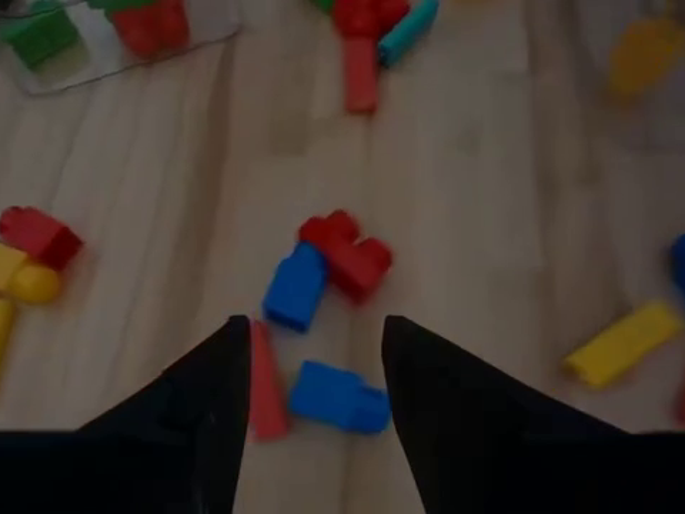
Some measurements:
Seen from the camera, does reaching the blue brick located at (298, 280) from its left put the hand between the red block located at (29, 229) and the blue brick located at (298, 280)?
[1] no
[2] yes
2
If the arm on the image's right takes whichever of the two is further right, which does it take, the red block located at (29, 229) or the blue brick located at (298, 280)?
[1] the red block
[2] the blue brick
2
